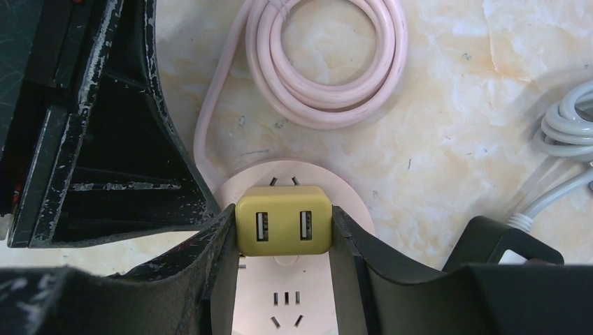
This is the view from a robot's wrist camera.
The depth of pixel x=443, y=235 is 211 mm.
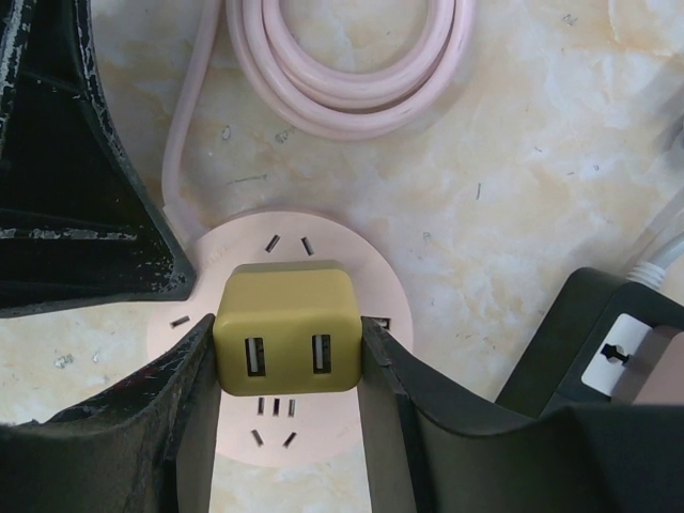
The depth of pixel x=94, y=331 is 203 mm.
